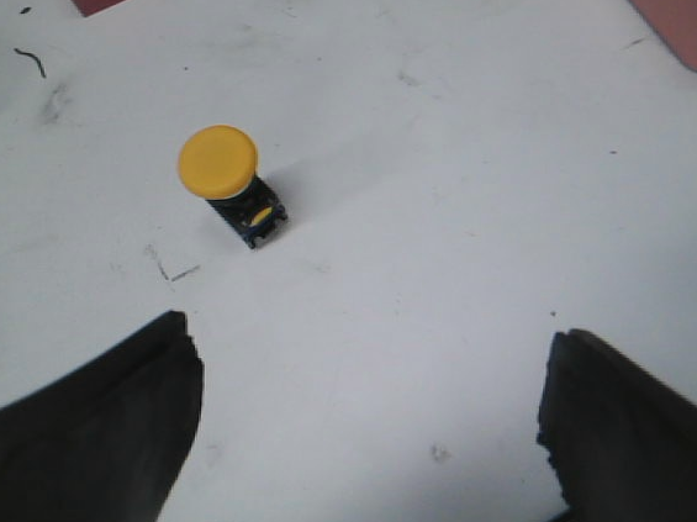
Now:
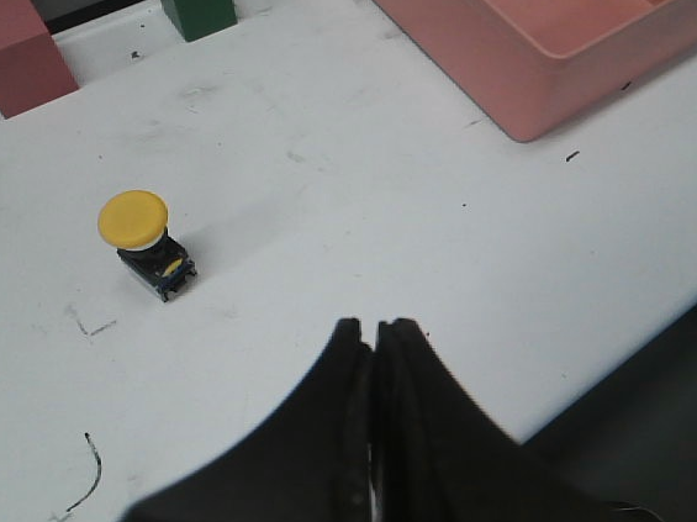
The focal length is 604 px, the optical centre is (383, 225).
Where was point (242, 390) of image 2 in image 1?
[333, 361]
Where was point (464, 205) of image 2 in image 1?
[614, 153]
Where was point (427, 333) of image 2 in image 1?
[554, 315]
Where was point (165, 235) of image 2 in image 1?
[254, 181]
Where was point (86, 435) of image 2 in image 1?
hidden
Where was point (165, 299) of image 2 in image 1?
[252, 245]
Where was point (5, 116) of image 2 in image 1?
[83, 14]
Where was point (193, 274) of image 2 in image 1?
[283, 218]
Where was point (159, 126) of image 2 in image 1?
[251, 33]
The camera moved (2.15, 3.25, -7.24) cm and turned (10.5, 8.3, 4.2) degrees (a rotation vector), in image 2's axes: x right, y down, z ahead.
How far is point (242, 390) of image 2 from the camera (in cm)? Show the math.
Match in image 1: (333, 361)
Lens distortion: small
With the camera's turn undone = (333, 361) rotated by (-10.5, -8.3, -4.2) degrees = (252, 496)
Shift in y = 496 - 390 = 106 px
Pixels from centre = 496 - 225 = 271 px
Depth = (focal length * move down - pixels from centre * move ahead) / shift = (604 * 3.25 - 271 * (-7.24)) / 106 = (1963 - (-1962.04)) / 106 = 3925.04 / 106 = 37.0 cm
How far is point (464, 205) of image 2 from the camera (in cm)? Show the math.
Match in image 1: (614, 153)
Lens distortion: small
With the camera's turn undone = (614, 153) rotated by (-10.5, -8.3, -4.2) degrees = (515, 252)
Shift in x = 515 - 464 = 51 px
Pixels from centre = 515 - 383 = 132 px
Depth = (focal length * move right - pixels from centre * move ahead) / shift = (604 * 2.15 - 132 * (-7.24)) / 51 = (1298.6 - (-955.68)) / 51 = 2254.28 / 51 = 44.2 cm
